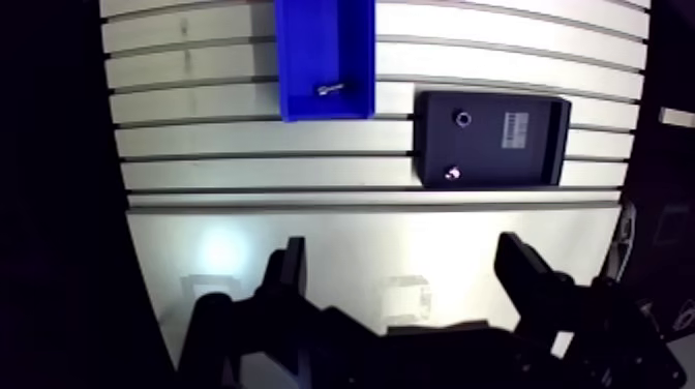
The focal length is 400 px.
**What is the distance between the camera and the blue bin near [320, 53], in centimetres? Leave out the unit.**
45.6

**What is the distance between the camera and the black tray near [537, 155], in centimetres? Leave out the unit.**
51.1

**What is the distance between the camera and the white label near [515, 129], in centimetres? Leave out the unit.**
49.5

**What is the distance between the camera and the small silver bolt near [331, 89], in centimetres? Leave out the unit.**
46.7

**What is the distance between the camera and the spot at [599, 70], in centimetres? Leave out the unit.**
46.2

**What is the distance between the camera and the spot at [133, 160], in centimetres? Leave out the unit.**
51.8

